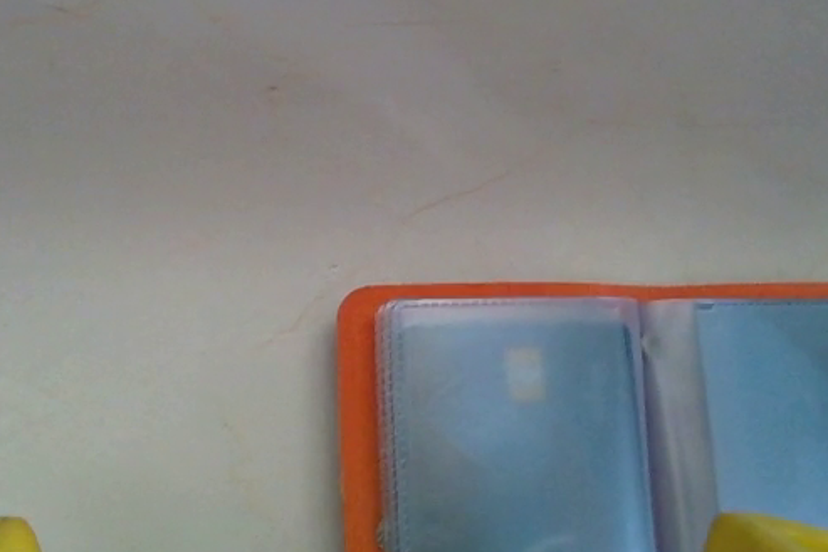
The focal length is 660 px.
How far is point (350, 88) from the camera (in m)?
0.16
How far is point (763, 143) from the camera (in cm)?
17.3
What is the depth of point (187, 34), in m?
0.15
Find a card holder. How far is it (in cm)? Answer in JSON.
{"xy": [519, 544], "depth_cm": 12.9}
